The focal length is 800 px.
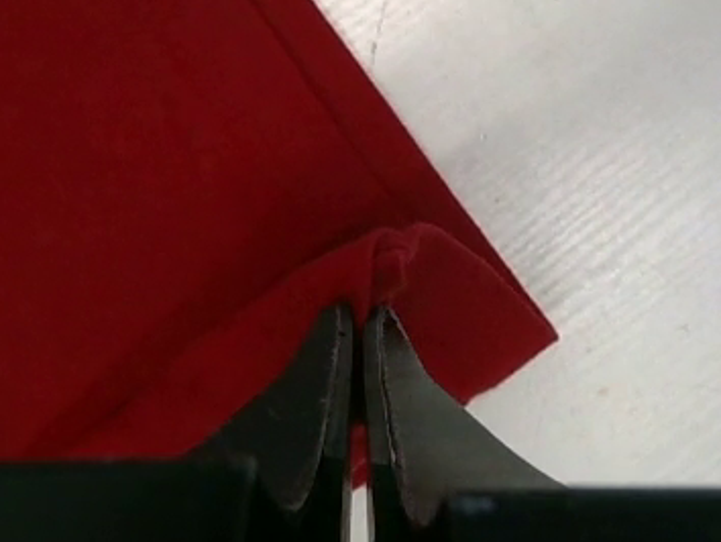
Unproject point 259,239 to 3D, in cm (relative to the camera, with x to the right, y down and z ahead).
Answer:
(-2.6, -0.8, 20.9)

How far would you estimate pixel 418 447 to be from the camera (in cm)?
8.7

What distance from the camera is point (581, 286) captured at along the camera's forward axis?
0.703 feet

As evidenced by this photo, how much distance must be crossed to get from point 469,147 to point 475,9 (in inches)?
1.37

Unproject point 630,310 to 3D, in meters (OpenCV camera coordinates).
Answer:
(0.073, 0.011, 0.216)

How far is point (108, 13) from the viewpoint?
0.647 feet

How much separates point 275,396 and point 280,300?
0.344 ft

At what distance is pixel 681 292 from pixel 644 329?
0.014 meters

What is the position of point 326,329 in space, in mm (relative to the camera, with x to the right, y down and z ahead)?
(-6, 10, 136)

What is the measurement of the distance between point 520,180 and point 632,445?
0.081 meters

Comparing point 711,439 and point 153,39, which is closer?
point 153,39

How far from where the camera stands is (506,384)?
0.720 ft

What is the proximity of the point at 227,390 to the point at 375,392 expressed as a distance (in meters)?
0.117

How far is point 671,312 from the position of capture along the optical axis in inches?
8.52

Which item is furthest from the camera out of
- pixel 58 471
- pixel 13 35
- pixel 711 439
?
pixel 711 439

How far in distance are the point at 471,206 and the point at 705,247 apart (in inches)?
2.53

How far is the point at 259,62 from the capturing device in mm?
200

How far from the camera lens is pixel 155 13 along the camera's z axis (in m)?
0.197

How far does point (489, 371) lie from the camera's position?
0.216 metres

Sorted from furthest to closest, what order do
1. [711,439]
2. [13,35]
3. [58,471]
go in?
[711,439] > [13,35] > [58,471]

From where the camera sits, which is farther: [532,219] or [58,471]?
[532,219]

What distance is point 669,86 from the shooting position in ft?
0.669
